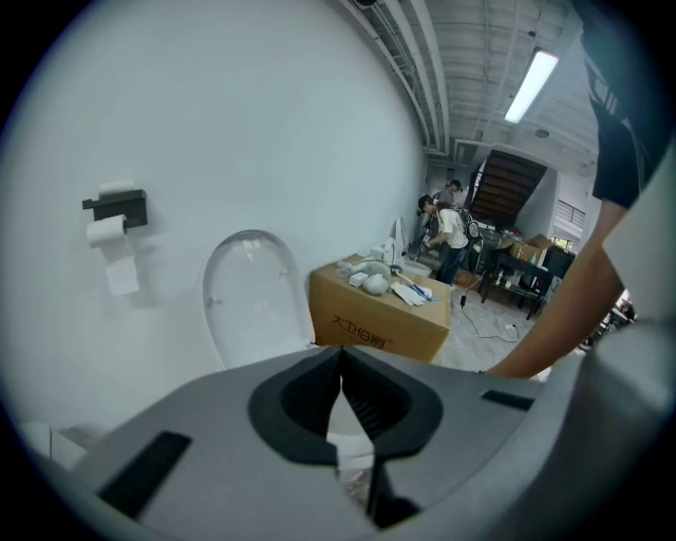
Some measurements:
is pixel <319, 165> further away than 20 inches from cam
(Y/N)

Y.

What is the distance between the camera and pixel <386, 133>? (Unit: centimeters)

Roughly 117.8 centimeters.

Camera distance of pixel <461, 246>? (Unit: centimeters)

Roughly 150.8 centimeters.

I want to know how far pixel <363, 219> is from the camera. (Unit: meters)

Roughly 1.306 meters.

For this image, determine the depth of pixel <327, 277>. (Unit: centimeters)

Roughly 90.2 centimeters.

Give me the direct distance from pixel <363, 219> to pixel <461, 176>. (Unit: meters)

Roughly 4.297 meters.

